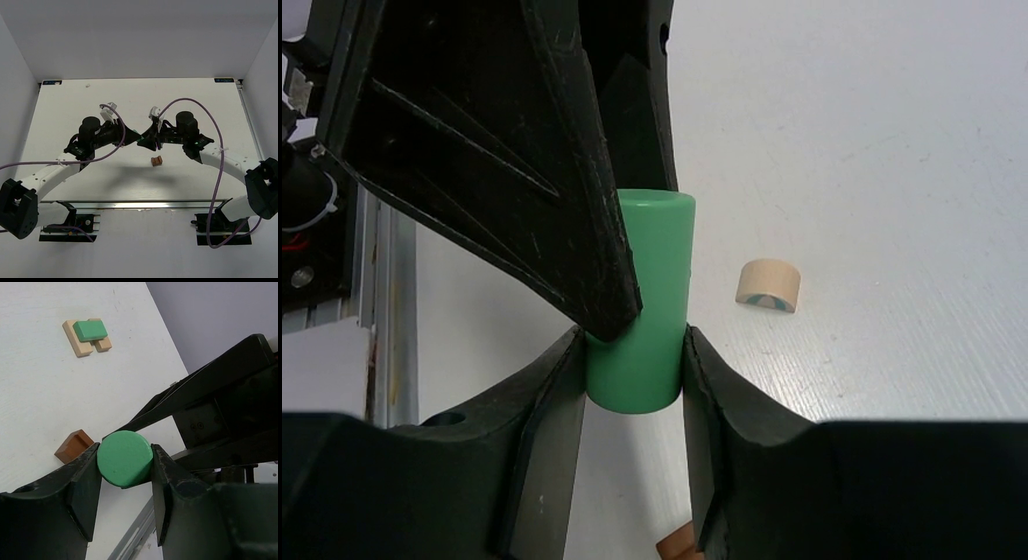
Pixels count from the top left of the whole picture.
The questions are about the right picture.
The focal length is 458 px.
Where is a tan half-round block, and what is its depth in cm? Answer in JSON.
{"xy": [769, 287], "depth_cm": 32.2}
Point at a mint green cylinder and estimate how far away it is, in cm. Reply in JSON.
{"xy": [645, 278], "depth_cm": 11.7}
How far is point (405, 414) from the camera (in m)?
0.334
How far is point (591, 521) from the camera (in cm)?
28.7
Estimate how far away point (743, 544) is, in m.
0.065
